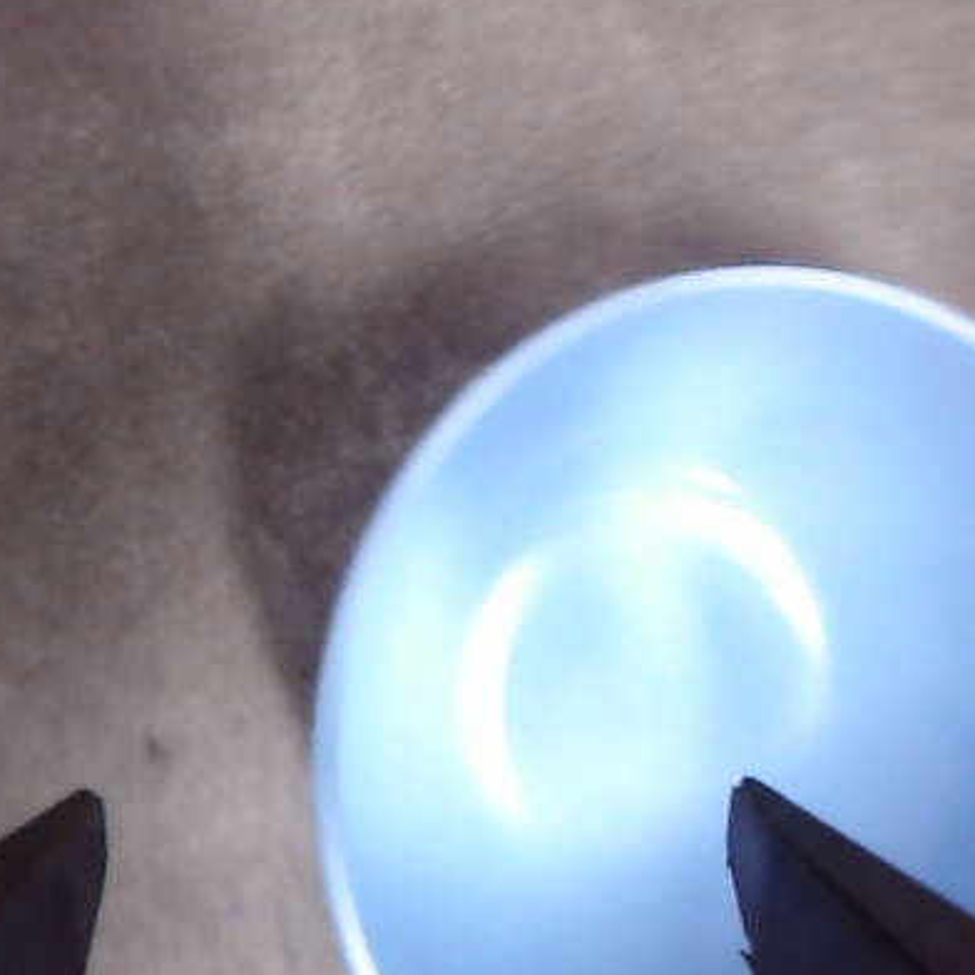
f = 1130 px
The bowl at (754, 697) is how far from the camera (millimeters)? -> 204 millimeters.
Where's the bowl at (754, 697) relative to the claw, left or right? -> Right.
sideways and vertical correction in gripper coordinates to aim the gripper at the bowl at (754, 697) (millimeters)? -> Right by 59 millimeters, down by 26 millimeters.
